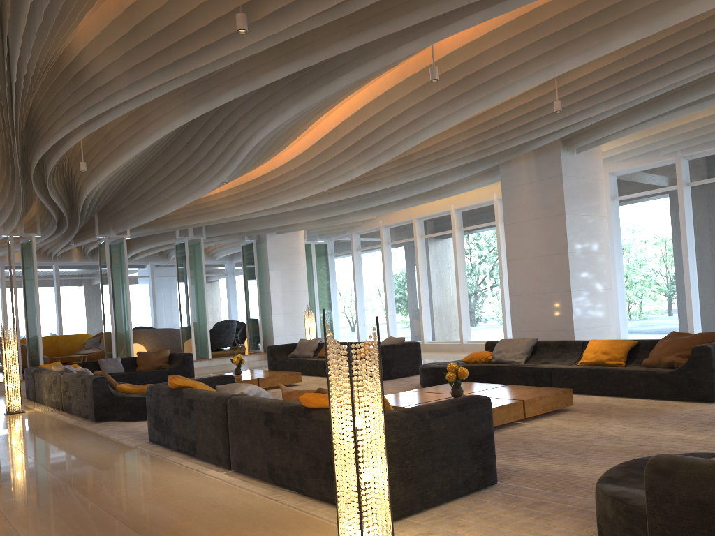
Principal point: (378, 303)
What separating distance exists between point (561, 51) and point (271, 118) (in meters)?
3.50

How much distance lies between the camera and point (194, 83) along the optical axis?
264 inches

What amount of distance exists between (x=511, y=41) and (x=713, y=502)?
560cm

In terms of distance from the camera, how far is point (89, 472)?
512 cm

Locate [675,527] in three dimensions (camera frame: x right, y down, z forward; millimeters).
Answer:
(995, 750, 2077)

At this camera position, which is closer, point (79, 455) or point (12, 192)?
point (79, 455)

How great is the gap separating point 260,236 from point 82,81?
36.6ft

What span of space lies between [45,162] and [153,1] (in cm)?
487

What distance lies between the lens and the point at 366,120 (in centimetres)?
904

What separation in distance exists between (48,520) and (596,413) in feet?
15.5

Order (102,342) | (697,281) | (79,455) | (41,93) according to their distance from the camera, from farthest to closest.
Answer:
(102,342)
(697,281)
(41,93)
(79,455)

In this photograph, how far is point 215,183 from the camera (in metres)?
10.7

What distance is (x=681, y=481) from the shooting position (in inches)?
81.2

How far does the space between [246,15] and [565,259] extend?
6639mm

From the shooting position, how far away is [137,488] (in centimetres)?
451

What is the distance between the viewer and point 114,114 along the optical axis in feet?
22.6

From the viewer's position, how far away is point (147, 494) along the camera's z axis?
434 centimetres

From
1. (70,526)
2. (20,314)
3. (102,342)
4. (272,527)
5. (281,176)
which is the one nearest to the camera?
(272,527)

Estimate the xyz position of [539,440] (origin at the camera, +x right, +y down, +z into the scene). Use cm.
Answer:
(132, 112, 508)

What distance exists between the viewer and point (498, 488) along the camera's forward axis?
3.85 meters

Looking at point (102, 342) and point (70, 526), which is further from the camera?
point (102, 342)

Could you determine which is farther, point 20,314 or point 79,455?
point 20,314

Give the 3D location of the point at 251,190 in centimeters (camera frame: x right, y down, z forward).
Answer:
(-264, -236, 1286)
